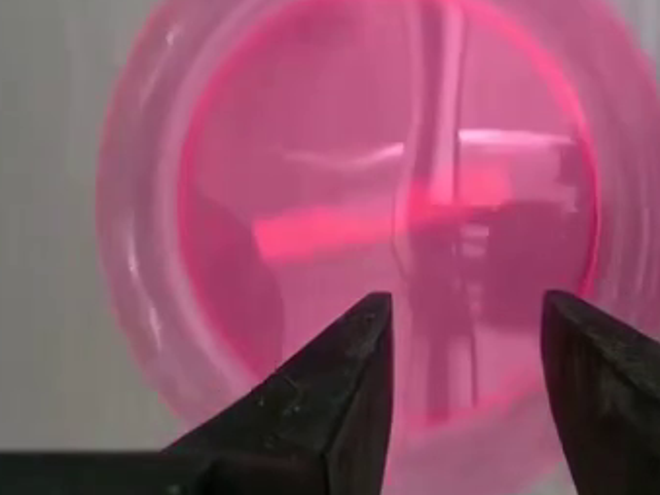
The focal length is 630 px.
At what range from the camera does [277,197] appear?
18.6cm

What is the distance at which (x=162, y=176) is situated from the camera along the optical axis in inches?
7.87

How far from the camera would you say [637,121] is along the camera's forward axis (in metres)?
0.14

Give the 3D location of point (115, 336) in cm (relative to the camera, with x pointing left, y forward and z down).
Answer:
(6.8, 21.6, 2.8)

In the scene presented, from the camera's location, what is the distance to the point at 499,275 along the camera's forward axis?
0.531 ft

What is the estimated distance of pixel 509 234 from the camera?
160mm

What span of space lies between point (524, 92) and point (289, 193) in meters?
0.07

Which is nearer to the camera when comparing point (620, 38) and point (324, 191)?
point (620, 38)

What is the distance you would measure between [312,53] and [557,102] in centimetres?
6.9

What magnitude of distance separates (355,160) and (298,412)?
0.12 metres

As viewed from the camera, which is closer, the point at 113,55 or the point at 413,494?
the point at 413,494

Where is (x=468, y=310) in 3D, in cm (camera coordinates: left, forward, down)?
(-3.7, 16.6, 1.7)

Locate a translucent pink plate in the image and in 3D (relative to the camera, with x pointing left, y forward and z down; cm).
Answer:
(392, 184), at (-1.7, 17.1, -1.7)

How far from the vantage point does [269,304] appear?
190 mm

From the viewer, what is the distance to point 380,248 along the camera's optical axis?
0.17m

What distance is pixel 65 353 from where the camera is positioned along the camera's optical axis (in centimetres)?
22.6

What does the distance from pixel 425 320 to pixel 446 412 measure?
26 millimetres

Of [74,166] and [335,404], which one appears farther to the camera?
[74,166]
